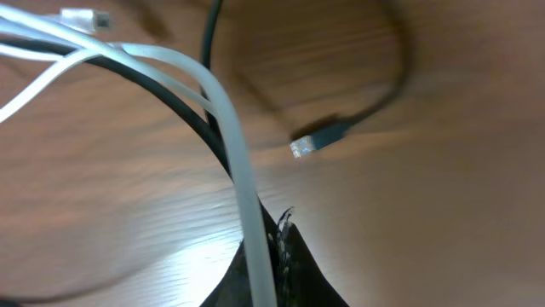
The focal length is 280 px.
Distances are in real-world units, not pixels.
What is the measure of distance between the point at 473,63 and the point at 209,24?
194 mm

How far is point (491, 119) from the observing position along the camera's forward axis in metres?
0.210

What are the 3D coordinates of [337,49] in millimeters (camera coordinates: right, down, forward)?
(48, -73, 194)

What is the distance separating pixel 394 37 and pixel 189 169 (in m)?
0.174

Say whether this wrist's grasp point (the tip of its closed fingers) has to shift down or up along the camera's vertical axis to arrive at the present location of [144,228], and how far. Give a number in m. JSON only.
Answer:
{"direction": "down", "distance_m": 0.019}

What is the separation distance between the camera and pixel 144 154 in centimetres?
19.1

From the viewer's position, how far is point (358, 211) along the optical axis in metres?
0.210

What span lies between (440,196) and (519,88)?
102 millimetres

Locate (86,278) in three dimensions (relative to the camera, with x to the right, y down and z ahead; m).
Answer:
(-0.132, 0.091, 0.197)

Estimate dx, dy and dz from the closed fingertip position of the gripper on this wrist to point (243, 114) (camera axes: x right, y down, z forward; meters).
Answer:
(-0.019, -0.061, 0.099)

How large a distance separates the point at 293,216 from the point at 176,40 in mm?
147

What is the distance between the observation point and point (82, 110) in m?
0.184

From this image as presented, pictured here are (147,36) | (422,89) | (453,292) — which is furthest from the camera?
(453,292)

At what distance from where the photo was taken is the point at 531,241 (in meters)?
0.226

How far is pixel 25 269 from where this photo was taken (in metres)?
0.193

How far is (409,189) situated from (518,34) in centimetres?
14.1

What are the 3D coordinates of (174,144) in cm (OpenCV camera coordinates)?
(-6.7, -0.5, 19.2)

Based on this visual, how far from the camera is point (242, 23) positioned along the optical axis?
0.187 meters

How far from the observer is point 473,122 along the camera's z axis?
210 millimetres

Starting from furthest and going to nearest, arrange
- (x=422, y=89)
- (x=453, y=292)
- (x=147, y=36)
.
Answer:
(x=453, y=292) → (x=422, y=89) → (x=147, y=36)

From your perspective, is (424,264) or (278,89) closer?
(278,89)

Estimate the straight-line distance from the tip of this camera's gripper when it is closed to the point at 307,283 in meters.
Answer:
0.033

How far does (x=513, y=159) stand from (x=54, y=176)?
1.121 feet

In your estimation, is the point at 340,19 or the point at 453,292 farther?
the point at 453,292

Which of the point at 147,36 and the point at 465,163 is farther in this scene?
the point at 465,163

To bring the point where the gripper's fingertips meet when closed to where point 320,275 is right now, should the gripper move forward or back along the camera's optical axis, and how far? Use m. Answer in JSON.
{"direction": "back", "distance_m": 0.028}

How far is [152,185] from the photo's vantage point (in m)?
0.194
